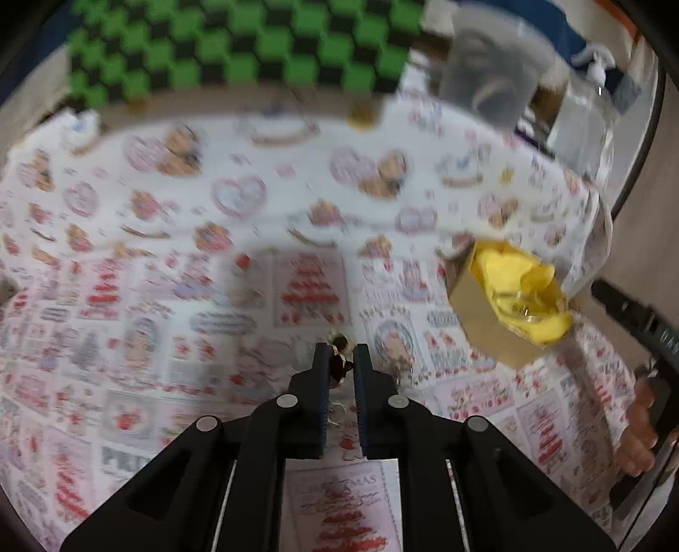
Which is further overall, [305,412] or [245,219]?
[245,219]

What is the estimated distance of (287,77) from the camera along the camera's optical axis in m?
0.09

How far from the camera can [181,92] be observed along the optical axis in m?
0.09

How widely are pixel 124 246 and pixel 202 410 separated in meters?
0.14

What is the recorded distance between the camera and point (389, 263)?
0.708 ft

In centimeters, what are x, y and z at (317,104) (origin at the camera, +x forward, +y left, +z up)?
(11.6, 1.1, 9.6)

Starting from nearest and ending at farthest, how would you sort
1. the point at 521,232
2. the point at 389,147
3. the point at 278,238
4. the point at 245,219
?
the point at 389,147
the point at 245,219
the point at 278,238
the point at 521,232

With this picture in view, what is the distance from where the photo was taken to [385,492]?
10.9 cm

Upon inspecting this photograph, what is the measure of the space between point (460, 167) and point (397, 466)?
0.656 feet

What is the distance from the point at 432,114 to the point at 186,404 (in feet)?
0.74

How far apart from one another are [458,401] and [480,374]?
3.4 centimetres

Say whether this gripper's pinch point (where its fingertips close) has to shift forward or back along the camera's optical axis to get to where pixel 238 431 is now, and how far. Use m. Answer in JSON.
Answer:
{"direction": "back", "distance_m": 0.065}

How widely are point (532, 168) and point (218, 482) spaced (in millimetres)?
275

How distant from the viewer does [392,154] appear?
148 mm

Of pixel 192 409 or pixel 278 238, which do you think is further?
pixel 278 238

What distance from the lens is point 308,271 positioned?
0.19m

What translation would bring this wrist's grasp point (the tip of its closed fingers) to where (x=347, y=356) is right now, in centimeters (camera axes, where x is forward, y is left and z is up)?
(3.3, -0.6, -1.2)

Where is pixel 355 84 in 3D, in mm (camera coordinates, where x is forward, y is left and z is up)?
(93, -8, 90)

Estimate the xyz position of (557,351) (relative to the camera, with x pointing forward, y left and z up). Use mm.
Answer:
(192, -229, -71)

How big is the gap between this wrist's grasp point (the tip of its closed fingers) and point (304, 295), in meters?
0.06

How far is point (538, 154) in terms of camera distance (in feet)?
0.53

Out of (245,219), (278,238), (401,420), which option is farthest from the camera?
(278,238)

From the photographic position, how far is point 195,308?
0.16 metres

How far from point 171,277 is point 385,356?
0.17 meters

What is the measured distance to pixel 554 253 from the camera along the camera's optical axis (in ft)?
0.85

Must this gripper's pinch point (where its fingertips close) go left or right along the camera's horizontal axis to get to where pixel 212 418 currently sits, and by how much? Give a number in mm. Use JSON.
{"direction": "left", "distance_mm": 38}

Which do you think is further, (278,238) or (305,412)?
(278,238)
